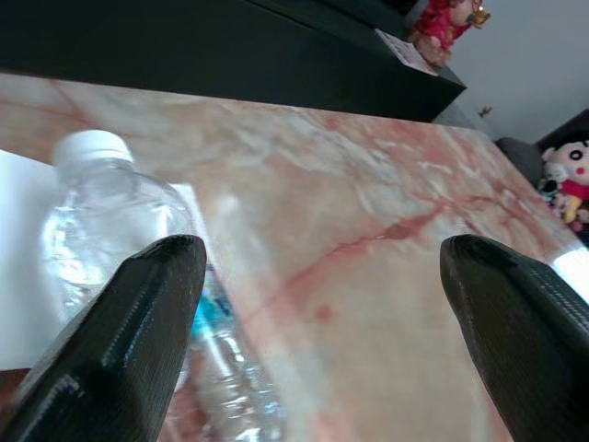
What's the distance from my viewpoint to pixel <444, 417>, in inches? Depth: 8.9 inches.
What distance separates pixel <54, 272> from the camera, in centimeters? Estimated at 13.6 centimeters.
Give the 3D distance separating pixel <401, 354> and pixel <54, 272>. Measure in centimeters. 19.7 centimeters
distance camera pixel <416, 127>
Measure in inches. About 20.2 inches.
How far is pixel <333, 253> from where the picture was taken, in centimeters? Estimated at 26.0 centimeters.
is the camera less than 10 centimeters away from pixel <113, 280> Yes
